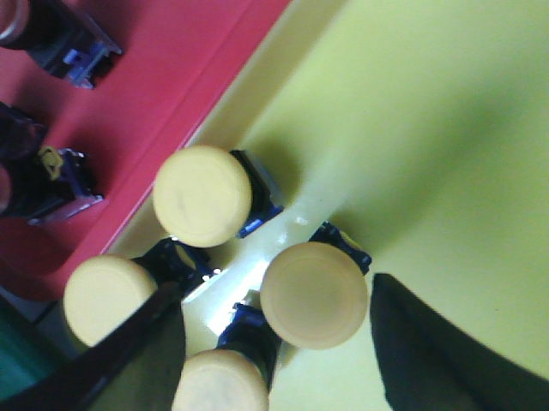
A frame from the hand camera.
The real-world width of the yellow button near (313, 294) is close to 3.7 cm.
